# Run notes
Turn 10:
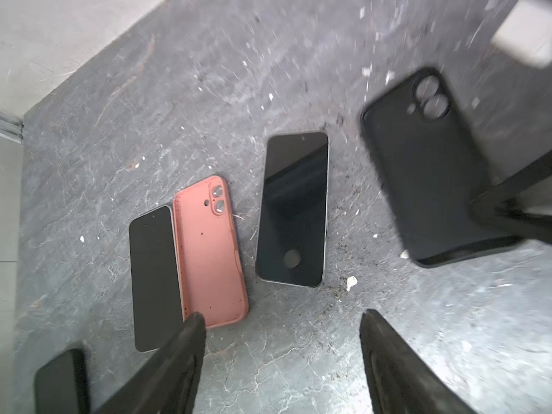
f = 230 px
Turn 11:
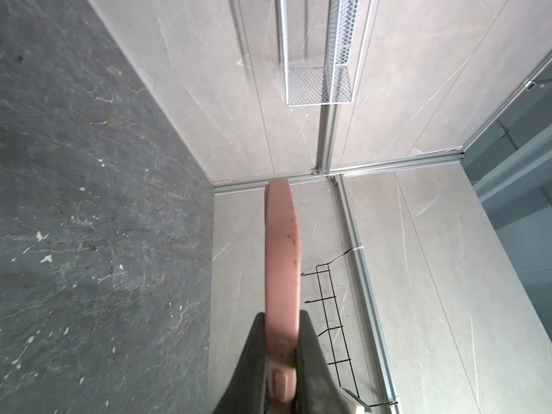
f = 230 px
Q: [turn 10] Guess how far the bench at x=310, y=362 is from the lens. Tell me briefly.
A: About 21.2 centimeters.
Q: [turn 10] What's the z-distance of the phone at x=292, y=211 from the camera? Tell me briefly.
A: About 24.2 centimeters.
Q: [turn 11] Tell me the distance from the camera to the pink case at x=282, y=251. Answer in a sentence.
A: Its depth is about 6.9 centimeters.
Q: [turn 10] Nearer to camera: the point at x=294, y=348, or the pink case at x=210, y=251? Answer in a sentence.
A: That would be the point at x=294, y=348.
